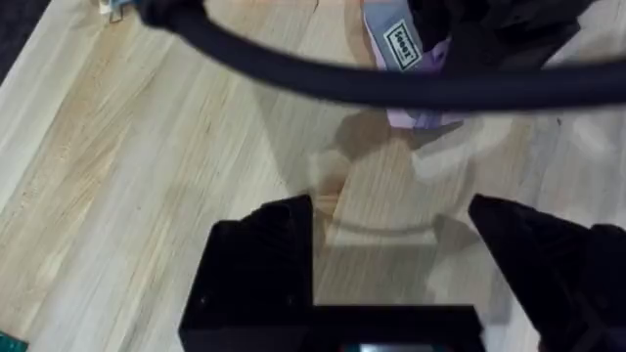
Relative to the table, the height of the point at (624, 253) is 0.18 m.
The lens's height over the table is 0.31 m.
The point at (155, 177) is 0.00 m above the table.
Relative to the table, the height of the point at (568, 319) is 0.18 m.
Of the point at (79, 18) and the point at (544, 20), the point at (79, 18) is lower.
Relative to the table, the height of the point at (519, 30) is 0.16 m.
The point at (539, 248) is 0.17 m above the table.
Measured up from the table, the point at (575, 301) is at 0.19 m.
